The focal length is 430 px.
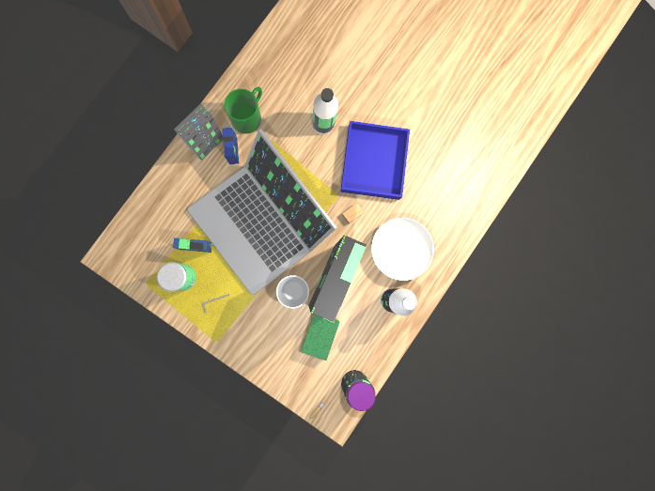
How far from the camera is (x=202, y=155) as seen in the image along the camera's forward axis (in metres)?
1.177

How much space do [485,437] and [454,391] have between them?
257 mm

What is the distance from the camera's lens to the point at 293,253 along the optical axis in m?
1.181

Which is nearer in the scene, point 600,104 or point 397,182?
point 397,182

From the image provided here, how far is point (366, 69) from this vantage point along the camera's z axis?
125.4cm

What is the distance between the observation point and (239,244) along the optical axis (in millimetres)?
1175

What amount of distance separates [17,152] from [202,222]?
138.9 cm

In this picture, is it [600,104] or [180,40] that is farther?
[600,104]

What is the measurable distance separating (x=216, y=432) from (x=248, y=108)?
1.438 meters

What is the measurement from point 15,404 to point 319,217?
1768 mm

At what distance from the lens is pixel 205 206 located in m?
1.178

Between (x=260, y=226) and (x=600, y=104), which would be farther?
(x=600, y=104)

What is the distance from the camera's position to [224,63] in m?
2.052

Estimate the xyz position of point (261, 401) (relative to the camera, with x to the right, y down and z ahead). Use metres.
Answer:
(-0.300, 0.710, 1.926)

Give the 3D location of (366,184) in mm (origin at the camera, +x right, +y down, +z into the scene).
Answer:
(110, -174, 1221)

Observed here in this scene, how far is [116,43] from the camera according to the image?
202.8cm

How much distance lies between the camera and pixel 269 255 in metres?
1.176
